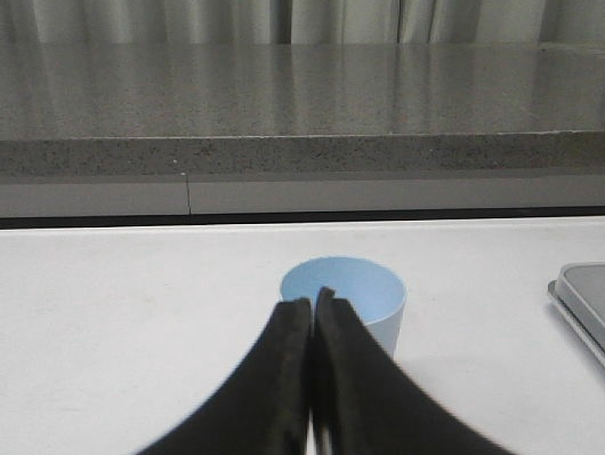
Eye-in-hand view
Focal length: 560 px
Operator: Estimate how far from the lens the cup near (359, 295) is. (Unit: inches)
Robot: 14.5in
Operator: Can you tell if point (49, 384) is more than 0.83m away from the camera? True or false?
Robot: false
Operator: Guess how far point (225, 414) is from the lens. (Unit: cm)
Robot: 7.6cm
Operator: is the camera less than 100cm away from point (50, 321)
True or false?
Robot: true
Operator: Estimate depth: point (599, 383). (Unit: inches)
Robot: 14.7in
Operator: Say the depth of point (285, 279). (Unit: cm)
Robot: 35.2cm
